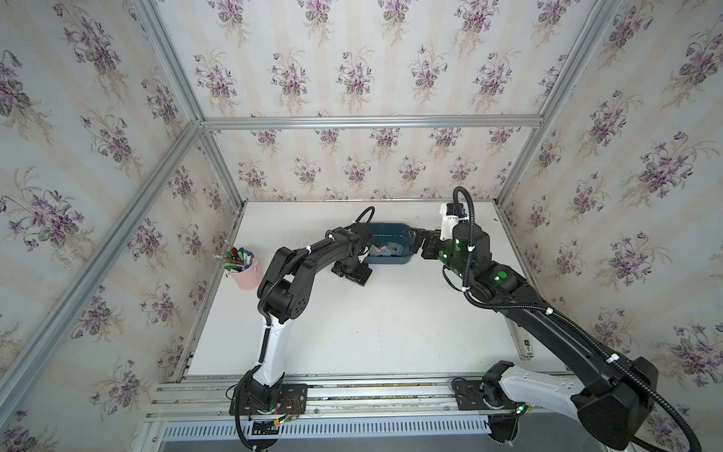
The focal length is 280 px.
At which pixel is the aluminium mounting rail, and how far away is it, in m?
(200, 397), 0.751 m
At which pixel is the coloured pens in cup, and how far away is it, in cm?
(236, 260), 90.2 cm
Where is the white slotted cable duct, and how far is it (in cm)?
(173, 431), 69.5 cm
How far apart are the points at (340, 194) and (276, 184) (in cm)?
27.4
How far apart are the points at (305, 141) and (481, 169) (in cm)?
73.1
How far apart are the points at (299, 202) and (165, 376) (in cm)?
75.6
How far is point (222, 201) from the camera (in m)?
1.13
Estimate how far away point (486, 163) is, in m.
1.12
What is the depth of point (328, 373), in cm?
79.2
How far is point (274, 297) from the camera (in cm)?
55.1
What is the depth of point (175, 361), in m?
0.83
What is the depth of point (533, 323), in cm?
47.9
